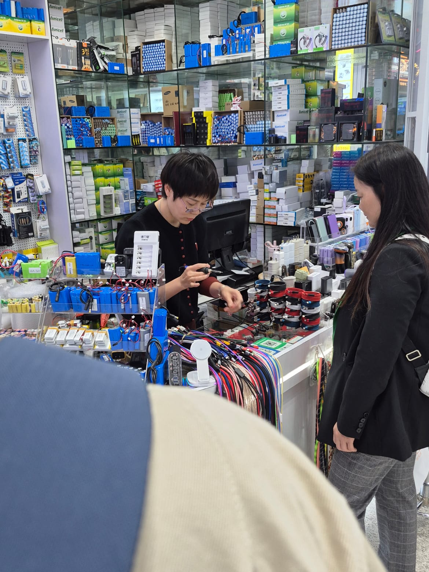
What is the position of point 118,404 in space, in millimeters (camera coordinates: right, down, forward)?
(-66, 82, 352)

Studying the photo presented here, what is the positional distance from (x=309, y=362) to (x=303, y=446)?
0.45 m

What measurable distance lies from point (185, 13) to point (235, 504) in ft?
20.5

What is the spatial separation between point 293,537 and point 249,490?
0.16 feet

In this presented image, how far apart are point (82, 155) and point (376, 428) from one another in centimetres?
447

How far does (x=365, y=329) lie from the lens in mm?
1670

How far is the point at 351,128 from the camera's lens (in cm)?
438

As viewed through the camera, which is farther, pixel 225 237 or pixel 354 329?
pixel 225 237

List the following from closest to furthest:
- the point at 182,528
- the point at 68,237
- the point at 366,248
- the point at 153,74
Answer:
the point at 182,528 < the point at 366,248 < the point at 68,237 < the point at 153,74

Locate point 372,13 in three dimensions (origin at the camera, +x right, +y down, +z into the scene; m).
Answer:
(1.27, -2.20, 4.11)

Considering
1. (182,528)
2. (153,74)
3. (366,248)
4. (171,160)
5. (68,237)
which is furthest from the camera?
(153,74)

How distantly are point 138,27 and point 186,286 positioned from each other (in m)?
4.77

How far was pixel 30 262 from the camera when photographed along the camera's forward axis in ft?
7.03

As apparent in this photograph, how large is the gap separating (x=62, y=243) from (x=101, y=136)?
1.38 metres

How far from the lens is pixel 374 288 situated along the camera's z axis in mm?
1639

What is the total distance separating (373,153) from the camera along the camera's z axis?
1757 millimetres

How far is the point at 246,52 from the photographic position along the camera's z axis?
16.5 ft

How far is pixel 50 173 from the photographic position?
4.70 m

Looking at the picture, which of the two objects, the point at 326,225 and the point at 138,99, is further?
the point at 138,99

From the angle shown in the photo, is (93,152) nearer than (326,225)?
No

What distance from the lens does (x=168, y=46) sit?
565 centimetres

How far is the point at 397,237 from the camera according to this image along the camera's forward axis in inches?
65.9

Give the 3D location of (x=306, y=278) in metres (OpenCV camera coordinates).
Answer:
(0.47, -0.04, 2.60)
